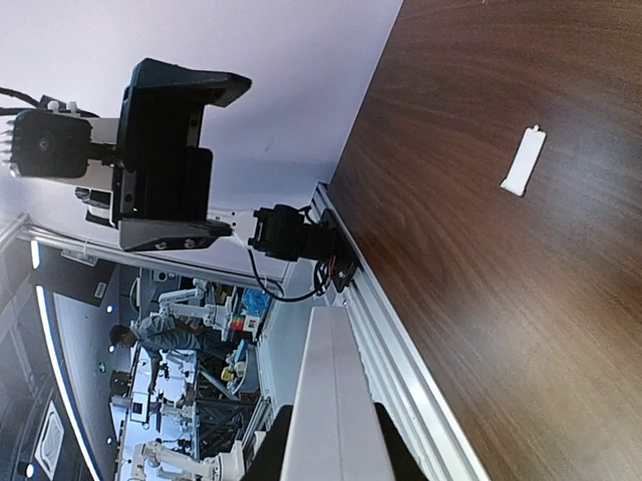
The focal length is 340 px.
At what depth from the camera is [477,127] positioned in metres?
0.33

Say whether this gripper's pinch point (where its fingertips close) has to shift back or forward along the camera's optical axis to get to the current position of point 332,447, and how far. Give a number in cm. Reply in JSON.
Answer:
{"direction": "back", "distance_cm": 3.5}

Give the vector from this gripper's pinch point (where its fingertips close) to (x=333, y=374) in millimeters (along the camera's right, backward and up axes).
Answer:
(1, -1, 15)

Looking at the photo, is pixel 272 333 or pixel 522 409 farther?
pixel 272 333

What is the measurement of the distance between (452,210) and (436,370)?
170mm

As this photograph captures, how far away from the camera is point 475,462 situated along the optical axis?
0.774 feet

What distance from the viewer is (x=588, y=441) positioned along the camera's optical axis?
155 mm

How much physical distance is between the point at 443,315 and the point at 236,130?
54.0 centimetres

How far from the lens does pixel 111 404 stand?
2.82m

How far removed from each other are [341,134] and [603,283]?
60.3 cm

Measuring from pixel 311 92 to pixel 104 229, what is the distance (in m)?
0.58

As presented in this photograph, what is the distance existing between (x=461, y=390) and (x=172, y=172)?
0.31m

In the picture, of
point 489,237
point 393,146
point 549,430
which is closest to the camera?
point 549,430

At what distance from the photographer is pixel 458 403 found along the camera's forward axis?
10.99 inches

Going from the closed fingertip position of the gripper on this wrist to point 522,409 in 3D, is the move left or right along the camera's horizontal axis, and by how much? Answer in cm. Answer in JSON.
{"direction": "right", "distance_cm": 15.4}

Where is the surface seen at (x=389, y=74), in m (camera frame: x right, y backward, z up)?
(0.114, -0.555, 0.293)

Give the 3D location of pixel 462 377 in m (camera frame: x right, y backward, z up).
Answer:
(0.129, -0.284, -0.131)

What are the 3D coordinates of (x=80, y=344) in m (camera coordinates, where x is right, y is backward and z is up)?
(-3.558, -3.887, -1.539)

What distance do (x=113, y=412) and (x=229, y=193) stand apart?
350.4 centimetres

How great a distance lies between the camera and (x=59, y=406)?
3.27 meters

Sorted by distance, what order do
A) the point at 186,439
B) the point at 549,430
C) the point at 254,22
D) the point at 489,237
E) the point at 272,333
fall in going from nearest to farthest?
the point at 549,430
the point at 489,237
the point at 254,22
the point at 272,333
the point at 186,439

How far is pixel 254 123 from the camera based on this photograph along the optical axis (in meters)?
0.66

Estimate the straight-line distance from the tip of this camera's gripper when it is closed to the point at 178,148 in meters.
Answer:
0.20

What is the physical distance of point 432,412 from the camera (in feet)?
1.00

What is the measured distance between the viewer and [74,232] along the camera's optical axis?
69.0 centimetres

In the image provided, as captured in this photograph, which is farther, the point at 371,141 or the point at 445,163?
the point at 371,141

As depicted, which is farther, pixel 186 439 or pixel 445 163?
pixel 186 439
